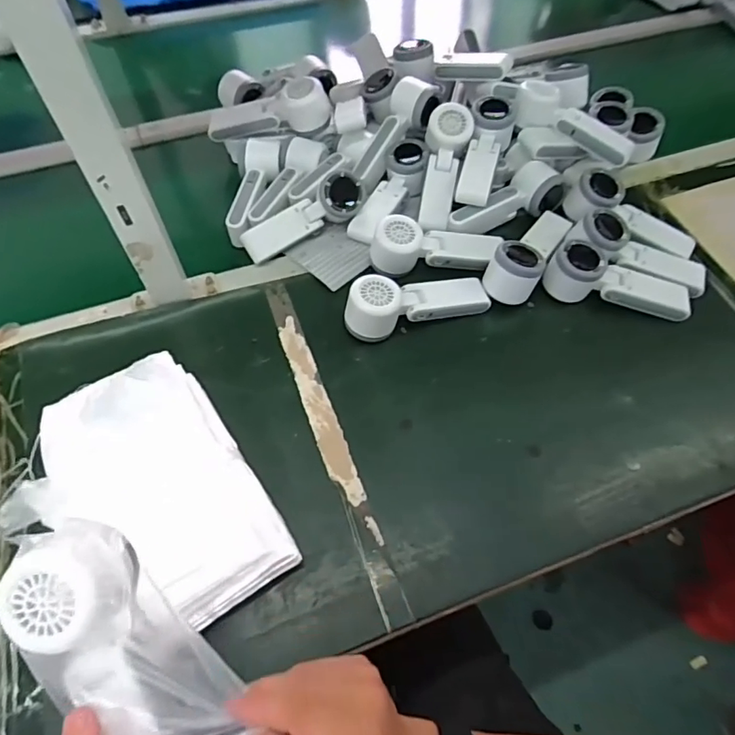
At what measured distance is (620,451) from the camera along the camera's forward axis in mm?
506

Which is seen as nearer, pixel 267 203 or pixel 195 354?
pixel 195 354

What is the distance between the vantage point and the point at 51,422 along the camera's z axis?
50.0 cm

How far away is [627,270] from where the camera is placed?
2.018ft

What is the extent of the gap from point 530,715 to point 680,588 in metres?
0.803

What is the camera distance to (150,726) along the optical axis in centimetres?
28.9

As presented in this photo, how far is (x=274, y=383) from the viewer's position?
558 mm

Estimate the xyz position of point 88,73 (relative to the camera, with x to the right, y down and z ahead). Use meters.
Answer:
(-0.210, -0.221, 0.392)

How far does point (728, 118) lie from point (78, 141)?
4.193 feet

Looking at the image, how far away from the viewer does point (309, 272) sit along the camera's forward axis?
25.10 inches

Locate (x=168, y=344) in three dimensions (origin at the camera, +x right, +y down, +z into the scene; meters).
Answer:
(-0.218, -0.026, 0.572)

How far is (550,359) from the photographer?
59.7cm

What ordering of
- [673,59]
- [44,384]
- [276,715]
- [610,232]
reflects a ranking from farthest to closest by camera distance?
[673,59]
[610,232]
[44,384]
[276,715]

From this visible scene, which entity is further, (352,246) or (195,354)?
(352,246)

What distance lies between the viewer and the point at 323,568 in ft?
1.520

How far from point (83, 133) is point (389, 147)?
1.288 feet

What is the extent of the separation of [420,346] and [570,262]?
7.59 inches

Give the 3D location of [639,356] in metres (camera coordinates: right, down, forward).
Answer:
(0.306, -0.012, 0.586)

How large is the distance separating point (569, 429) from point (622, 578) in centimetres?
87.2

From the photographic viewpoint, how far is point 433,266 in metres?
0.629

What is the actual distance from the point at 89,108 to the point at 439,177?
1.335 ft

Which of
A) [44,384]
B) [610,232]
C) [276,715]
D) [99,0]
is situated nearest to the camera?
[276,715]

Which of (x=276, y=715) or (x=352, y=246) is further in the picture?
(x=352, y=246)
